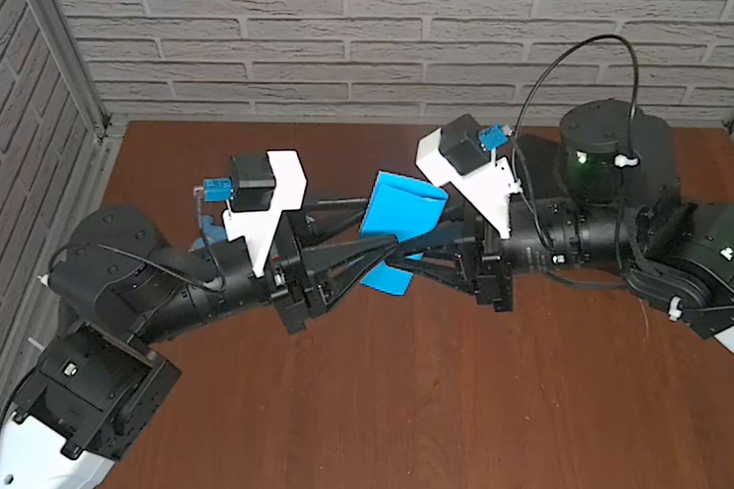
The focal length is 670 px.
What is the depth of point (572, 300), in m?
1.003
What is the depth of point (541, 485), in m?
0.842
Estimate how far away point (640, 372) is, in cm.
93.5
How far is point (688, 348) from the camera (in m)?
0.954
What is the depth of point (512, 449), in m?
0.867
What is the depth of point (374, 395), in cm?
90.9
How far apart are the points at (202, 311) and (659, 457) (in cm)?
66.5
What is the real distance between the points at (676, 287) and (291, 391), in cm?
61.2
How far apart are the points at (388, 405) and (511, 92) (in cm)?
60.9
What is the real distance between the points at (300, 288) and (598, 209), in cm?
21.9
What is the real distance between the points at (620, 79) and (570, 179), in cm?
78.8
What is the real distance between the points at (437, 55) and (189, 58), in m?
0.428
